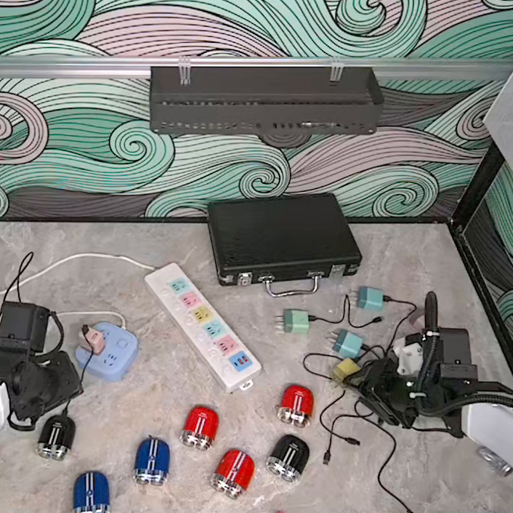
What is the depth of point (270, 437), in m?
0.904
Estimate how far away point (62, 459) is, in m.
0.870
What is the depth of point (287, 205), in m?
1.216
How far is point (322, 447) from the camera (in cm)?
88.7
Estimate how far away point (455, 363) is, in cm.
71.9
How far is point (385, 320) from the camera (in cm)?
106.3
